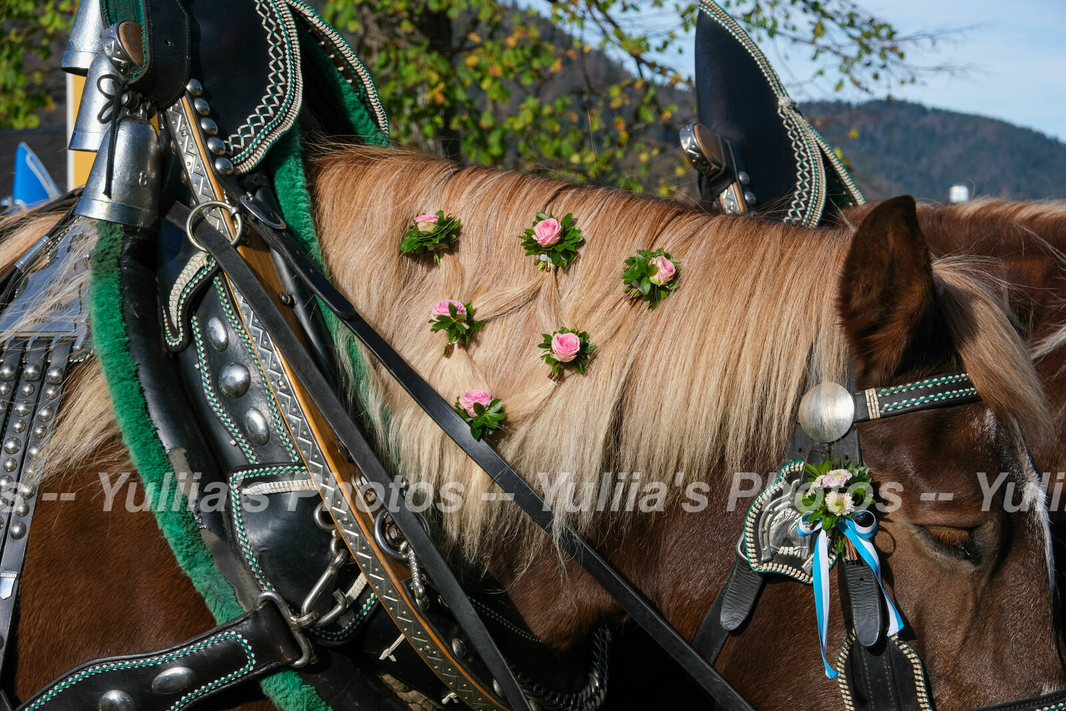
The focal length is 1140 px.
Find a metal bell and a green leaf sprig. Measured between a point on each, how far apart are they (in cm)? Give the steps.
Metal bell: pixel (126, 176), depth ≈ 123.2 cm
Green leaf sprig: pixel (557, 244), depth ≈ 126.1 cm
Difference across the image ≈ 47.1 cm
Depth difference = 126.1 - 123.2 = 2.9 cm
Straight-line distance = √(difference across the image² + depth difference²) = √(47.1² + 2.9²) = 47.2 cm
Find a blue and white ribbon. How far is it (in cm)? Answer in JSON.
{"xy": [824, 574], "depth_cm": 118.1}
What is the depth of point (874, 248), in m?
1.104
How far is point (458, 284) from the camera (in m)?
1.288
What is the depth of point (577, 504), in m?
1.234
